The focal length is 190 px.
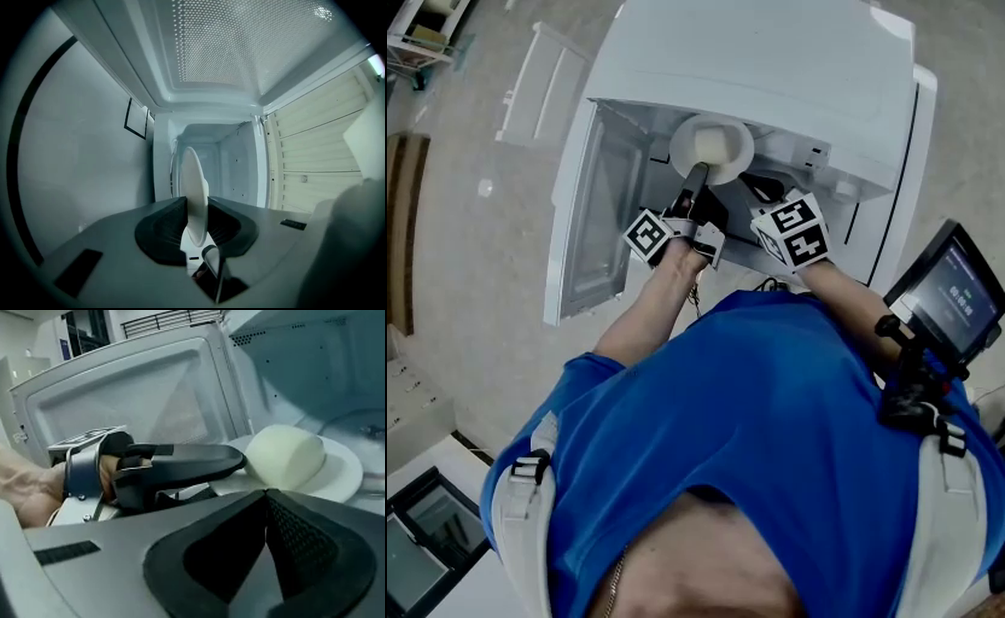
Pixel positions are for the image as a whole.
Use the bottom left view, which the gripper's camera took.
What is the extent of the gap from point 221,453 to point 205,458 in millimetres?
15

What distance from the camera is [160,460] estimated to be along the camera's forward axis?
15.6cm

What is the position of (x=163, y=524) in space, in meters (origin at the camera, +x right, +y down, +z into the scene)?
(-0.012, 0.025, 0.084)

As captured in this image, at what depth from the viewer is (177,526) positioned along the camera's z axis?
0.270 ft

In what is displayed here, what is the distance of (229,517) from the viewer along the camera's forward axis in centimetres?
8.4

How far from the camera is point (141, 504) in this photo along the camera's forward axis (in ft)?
0.54

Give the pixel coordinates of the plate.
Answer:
[338,476]

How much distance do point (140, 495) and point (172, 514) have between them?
0.08 metres

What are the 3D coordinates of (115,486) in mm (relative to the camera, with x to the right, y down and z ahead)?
(-59, 18, 158)

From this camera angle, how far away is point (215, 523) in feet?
0.27

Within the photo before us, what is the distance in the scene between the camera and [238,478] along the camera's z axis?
0.564ft

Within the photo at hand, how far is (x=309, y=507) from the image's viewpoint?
3.10 inches

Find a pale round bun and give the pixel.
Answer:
(288, 453)

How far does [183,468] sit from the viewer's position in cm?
15.5
